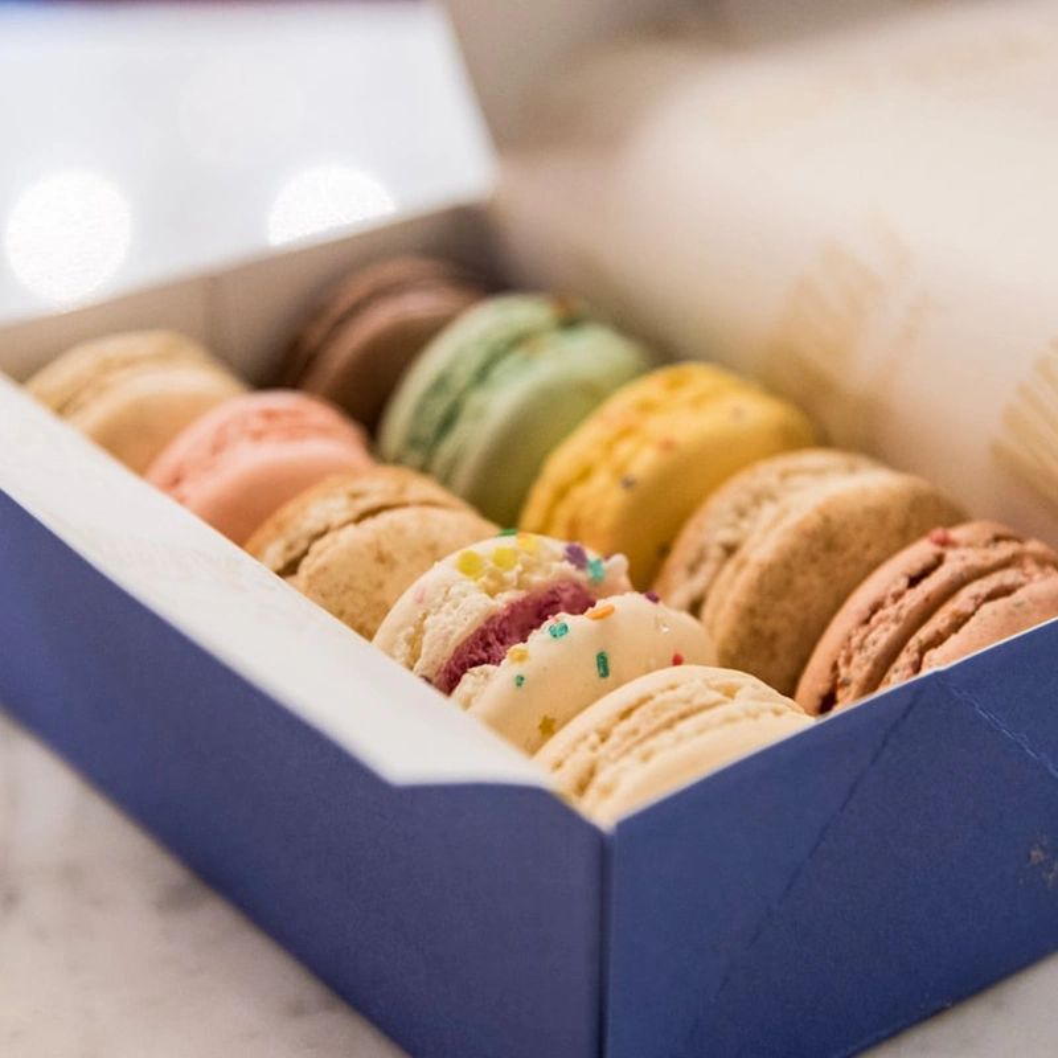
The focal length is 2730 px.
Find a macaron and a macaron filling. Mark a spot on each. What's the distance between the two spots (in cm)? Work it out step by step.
Macaron: at (792, 552), depth ≈ 41.7 cm
Macaron filling: at (511, 630), depth ≈ 38.4 cm
Gap in the image plane ≈ 4.4 cm
Depth gap = 41.7 - 38.4 = 3.3 cm
Straight-line distance = √(gap in the image plane² + depth gap²) = √(4.4² + 3.3²) = 5.5 cm
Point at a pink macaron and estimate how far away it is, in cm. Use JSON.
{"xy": [257, 456], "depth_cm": 44.2}
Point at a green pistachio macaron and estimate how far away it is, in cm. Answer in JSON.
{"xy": [503, 397], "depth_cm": 46.9}
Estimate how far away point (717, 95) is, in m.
0.490
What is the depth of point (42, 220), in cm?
64.3
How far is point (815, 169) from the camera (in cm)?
46.3
